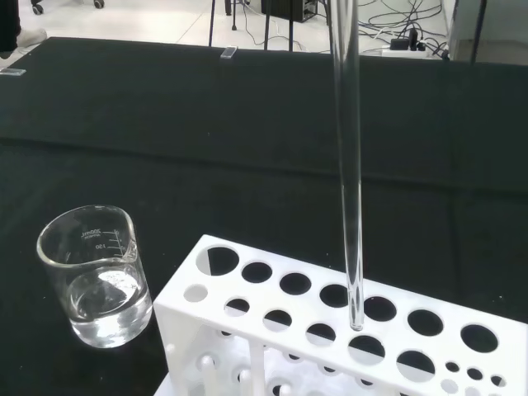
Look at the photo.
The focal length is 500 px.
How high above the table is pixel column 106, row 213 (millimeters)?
93 millimeters
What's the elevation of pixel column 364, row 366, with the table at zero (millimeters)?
92 millimeters
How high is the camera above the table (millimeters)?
352 millimeters
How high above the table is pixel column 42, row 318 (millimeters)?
0 millimeters
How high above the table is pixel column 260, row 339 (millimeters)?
89 millimeters
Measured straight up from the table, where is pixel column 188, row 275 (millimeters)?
90 millimeters
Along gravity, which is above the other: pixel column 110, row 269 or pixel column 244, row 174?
pixel column 110, row 269
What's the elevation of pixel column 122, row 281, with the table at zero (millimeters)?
65 millimeters
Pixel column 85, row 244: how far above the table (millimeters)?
63 millimeters
